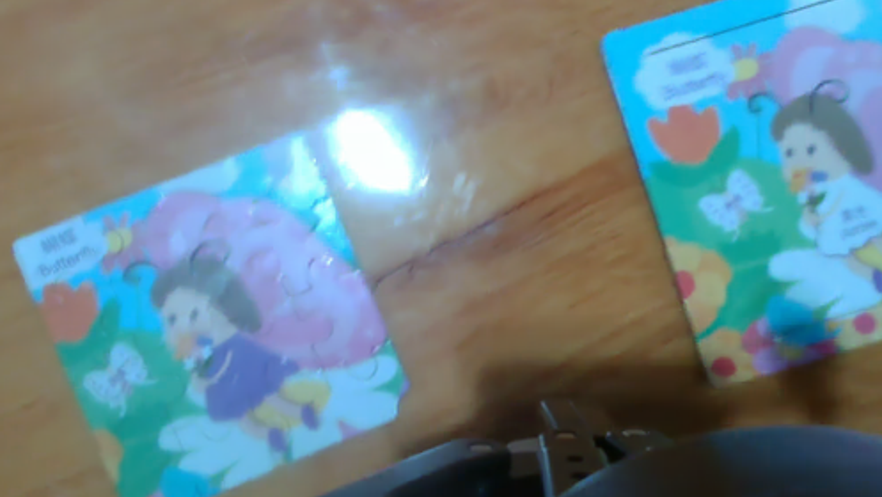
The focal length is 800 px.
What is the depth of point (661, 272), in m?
0.323
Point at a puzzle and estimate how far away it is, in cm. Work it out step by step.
Position in the image: (199, 291)
Edge pixels: (71, 386), (356, 266)
Size in the image = √((356 − 71)² + (386 − 266)²) = 309 px
Physical size ≈ 12.0 cm
Distance from the camera = focal length × physical size ÷ size in the image = 800 × 12.0 ÷ 309 = 31.1 cm
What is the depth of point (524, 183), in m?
0.323
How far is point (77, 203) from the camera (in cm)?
31.8
